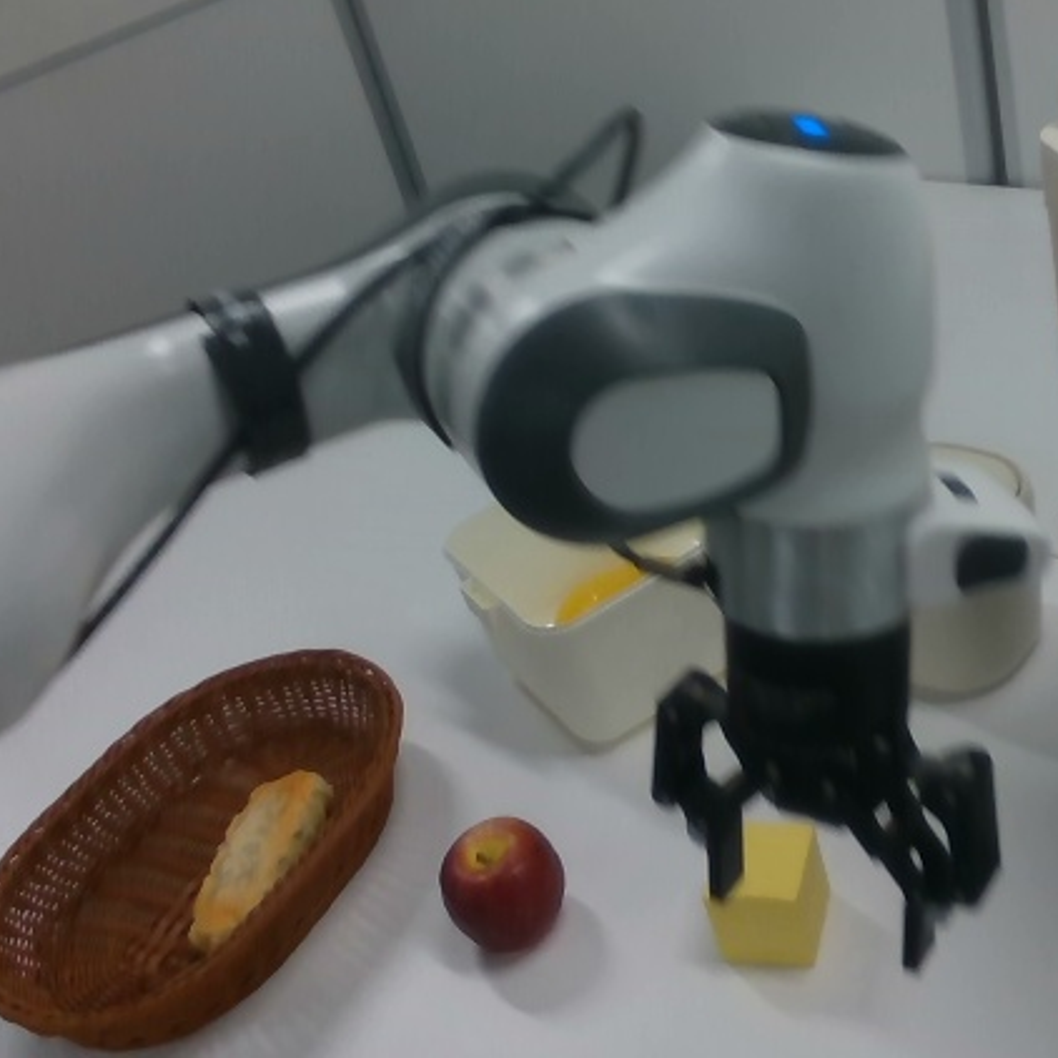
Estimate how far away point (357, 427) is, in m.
0.574
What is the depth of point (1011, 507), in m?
0.587
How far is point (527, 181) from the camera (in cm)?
58.7
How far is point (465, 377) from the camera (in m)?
0.490
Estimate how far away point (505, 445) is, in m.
0.476
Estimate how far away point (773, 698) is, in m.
0.580
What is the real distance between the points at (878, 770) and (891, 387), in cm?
17.0
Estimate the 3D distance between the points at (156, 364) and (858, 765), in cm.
30.5
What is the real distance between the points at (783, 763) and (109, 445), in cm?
28.7
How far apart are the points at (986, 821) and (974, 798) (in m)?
0.019
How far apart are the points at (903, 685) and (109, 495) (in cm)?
29.8
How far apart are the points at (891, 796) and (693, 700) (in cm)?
9.4
